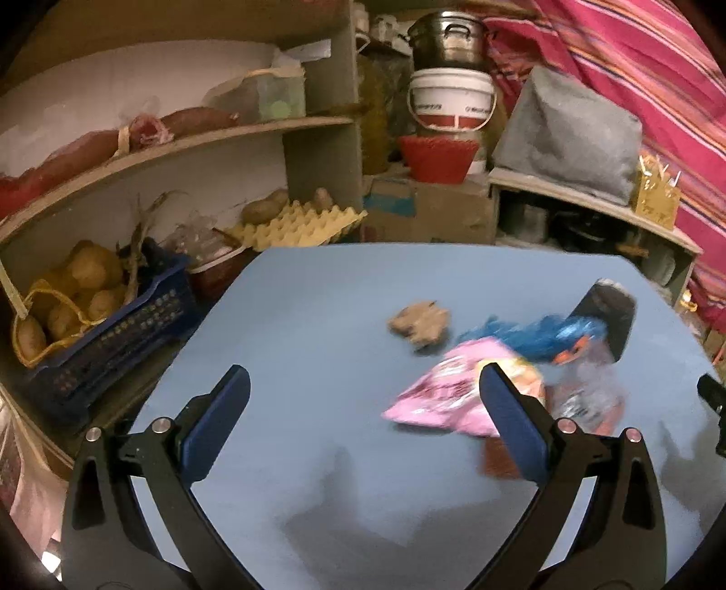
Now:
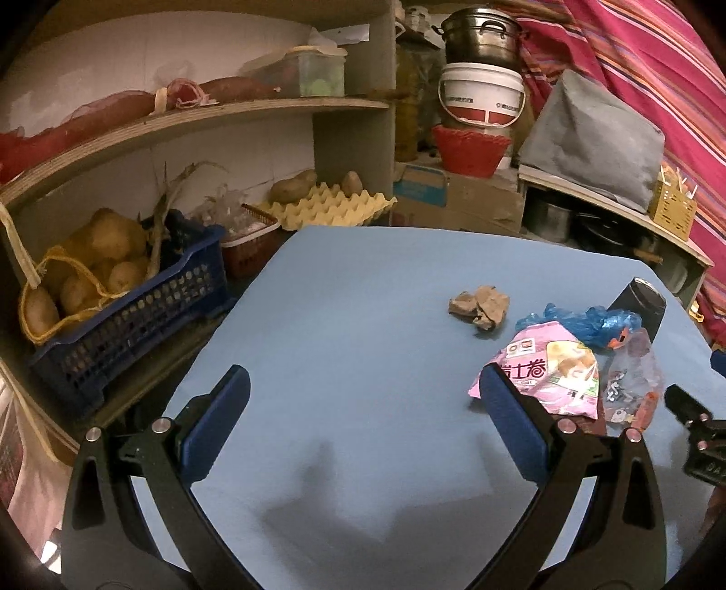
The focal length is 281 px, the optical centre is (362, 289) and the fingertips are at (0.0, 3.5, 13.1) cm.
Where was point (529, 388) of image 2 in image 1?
[452, 410]
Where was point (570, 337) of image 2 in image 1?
[506, 353]
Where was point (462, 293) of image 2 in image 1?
[403, 310]
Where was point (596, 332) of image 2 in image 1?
[550, 343]
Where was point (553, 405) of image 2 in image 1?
[485, 427]
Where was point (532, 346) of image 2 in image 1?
[461, 364]
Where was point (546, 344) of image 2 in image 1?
[476, 362]
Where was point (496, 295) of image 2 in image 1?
[432, 312]
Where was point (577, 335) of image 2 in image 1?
[523, 349]
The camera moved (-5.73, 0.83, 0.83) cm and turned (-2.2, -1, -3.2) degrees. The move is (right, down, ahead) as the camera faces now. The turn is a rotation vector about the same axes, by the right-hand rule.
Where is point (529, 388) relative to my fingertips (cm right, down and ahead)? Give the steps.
Match in image 1: (452, 410)
Lens distortion: too large to triangulate
Depth by eye ~ 16.0 cm
Right of the camera ~ 11.5 cm
Down from the camera ~ 6.8 cm
Offset = (right, down, depth) - fingertips = (11.5, 6.8, 16.0) - (0.0, 3.5, 13.1) = (11.5, 3.3, 2.9) cm
Is that point where the fingertips would close? no
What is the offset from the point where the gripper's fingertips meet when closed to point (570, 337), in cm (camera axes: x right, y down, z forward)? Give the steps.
Match in image 1: (506, 353)
Lens distortion: too large to triangulate
Depth by eye ~ 17.1 cm
Right of the camera ~ 16.0 cm
Down from the camera ~ 3.7 cm
Offset = (right, down, depth) - fingertips = (16.0, 3.7, 17.1) - (0.0, 3.5, 13.1) = (16.0, 0.2, 4.0) cm
Is that point where the fingertips would close? no
